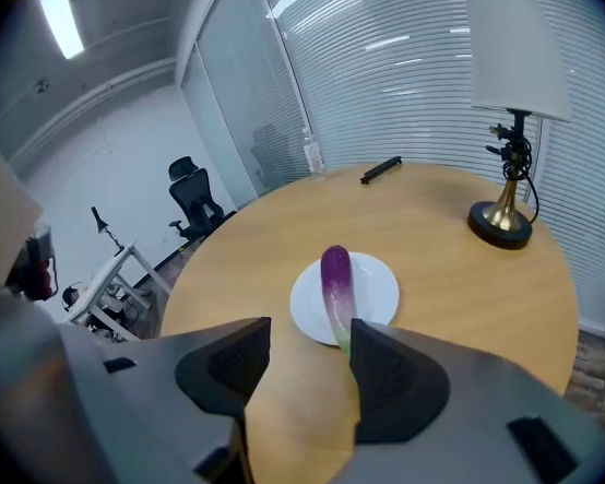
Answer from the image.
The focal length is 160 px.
| round table pixel | (457, 281) |
| range to point (206, 304) (cm) | 31.5 |
